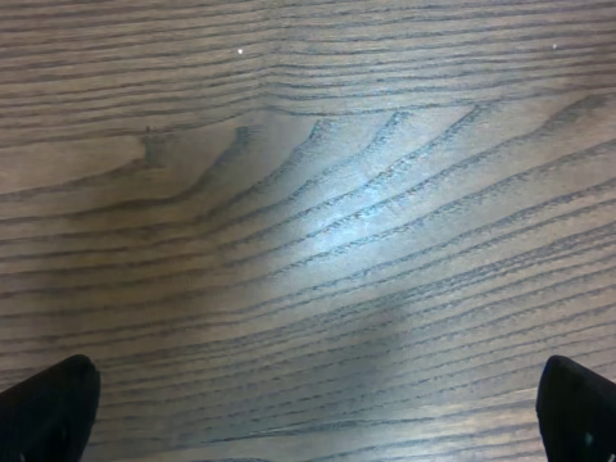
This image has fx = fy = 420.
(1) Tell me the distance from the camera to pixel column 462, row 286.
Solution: 6.6 inches.
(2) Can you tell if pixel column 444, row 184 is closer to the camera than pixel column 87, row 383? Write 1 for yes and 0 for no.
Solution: 0
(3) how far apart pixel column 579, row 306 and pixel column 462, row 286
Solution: 2.0 inches.
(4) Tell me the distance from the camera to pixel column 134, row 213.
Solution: 6.2 inches.
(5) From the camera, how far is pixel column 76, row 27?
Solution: 6.1 inches.
